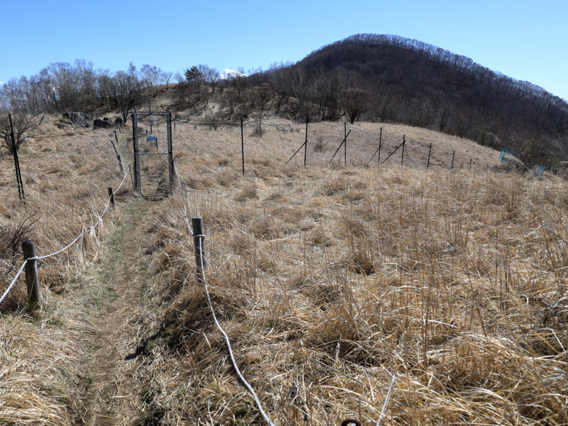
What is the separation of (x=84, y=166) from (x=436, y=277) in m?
13.2

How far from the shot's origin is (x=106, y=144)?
19.2m

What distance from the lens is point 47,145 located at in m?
19.1

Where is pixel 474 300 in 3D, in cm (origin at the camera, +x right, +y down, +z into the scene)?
(129, 59, 246)

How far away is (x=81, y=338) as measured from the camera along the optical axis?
3.54 meters

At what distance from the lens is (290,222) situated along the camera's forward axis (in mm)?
6562

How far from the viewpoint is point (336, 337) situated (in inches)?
106

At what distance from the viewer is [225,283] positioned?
3.75 m

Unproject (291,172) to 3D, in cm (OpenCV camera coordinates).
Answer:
(27, -139, 1221)

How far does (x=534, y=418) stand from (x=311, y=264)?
8.55 feet

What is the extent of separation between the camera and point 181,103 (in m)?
71.0

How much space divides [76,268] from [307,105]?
202ft

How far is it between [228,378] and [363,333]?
1073 mm

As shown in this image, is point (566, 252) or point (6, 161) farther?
point (6, 161)

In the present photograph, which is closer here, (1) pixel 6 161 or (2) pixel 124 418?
(2) pixel 124 418

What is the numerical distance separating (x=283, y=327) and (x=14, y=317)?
8.61ft

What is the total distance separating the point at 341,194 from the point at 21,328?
22.3 ft

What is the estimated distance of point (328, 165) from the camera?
46.8ft

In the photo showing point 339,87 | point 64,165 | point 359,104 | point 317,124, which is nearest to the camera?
point 64,165

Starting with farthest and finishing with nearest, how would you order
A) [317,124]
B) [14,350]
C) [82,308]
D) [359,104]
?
[359,104] → [317,124] → [82,308] → [14,350]

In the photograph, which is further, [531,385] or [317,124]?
[317,124]

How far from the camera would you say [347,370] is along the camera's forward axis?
7.92 feet

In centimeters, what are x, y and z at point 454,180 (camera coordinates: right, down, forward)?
(391, -75, 830)
